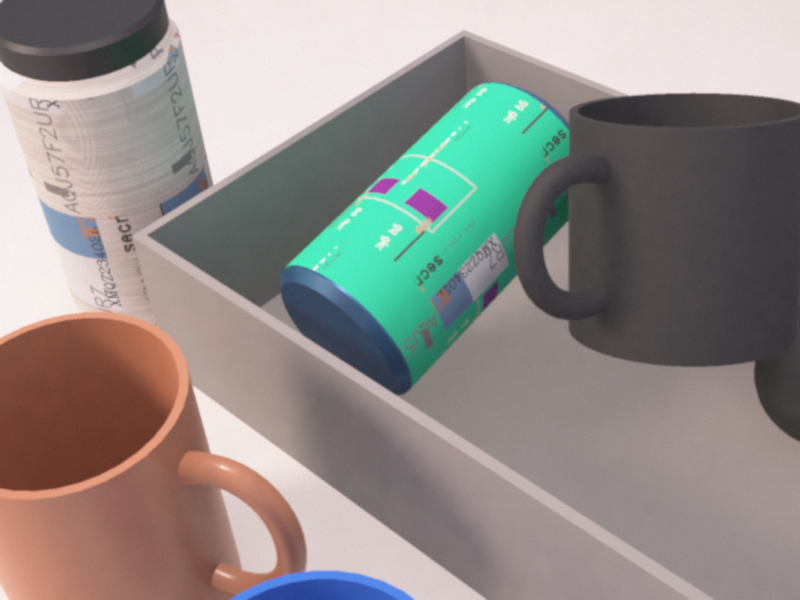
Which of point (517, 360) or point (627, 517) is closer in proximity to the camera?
point (627, 517)

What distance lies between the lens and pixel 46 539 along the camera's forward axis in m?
0.37

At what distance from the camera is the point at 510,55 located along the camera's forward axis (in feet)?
1.87

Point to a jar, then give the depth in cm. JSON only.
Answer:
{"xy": [102, 133], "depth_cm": 48.5}

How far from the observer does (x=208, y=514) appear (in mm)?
408

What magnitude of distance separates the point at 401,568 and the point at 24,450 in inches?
5.58

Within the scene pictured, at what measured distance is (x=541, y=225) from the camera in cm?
39.7

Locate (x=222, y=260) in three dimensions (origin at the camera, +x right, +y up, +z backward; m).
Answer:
(-0.076, 0.017, -0.529)

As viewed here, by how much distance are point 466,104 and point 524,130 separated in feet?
0.10

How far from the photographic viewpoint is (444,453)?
1.320 feet

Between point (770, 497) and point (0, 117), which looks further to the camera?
point (0, 117)

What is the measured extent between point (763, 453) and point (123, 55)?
0.953 ft

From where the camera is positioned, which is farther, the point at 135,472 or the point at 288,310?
the point at 288,310

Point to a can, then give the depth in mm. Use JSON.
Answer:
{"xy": [428, 238], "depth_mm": 450}

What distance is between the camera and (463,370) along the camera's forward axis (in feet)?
1.71

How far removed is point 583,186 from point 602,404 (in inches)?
4.47

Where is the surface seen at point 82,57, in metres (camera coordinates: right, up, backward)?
(-0.120, 0.092, -0.465)

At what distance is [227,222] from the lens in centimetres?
52.1

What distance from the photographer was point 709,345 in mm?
413
